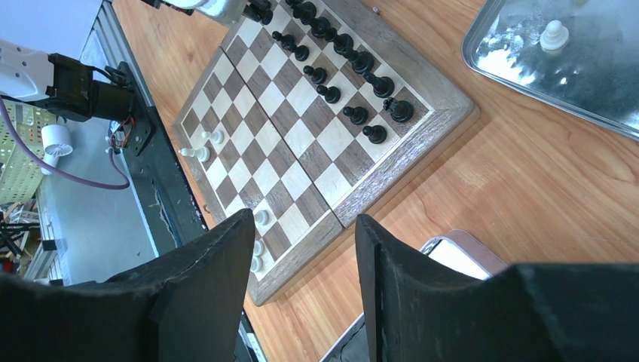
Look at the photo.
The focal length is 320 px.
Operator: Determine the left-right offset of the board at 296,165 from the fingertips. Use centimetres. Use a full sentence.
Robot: The lateral shift required before the jaws line up with the board at 296,165 is 1.4 centimeters to the left.
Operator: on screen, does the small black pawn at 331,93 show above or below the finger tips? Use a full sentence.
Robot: In the 2D image, the small black pawn at 331,93 is above the finger tips.
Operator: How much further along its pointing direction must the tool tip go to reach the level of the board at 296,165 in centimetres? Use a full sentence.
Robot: To be level with the board at 296,165, the gripper must still advance 13.4 centimeters.
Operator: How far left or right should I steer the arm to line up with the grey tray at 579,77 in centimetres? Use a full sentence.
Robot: Compared with the fingertips, the grey tray at 579,77 sits off to the side by 18.0 centimeters to the right.
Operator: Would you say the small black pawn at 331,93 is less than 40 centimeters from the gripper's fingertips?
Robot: yes
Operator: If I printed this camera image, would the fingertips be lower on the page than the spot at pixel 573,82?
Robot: Yes.
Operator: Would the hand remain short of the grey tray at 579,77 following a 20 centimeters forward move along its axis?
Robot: no
